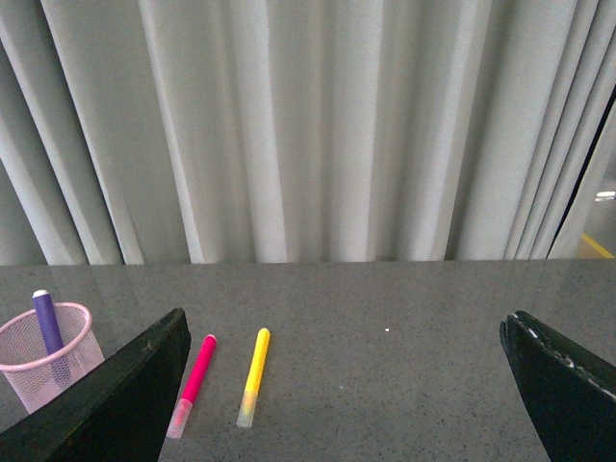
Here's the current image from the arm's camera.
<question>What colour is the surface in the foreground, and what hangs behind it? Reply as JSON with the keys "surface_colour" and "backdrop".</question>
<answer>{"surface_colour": "dark grey", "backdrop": "light grey curtain"}</answer>
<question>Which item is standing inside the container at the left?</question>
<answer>The dark purple marker</answer>
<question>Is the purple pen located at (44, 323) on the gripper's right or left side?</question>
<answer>From the hand's current position, the purple pen located at (44, 323) is to the left.</answer>
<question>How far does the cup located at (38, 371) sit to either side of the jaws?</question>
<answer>The lateral shift required before the jaws line up with the cup located at (38, 371) is 25.5 centimetres left.</answer>
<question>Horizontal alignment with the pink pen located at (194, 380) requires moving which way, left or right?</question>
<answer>In this image, the pink pen located at (194, 380) sits on the gripper's left.</answer>
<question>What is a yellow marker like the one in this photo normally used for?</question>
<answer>It is normally used for writing, drawing or highlighting.</answer>
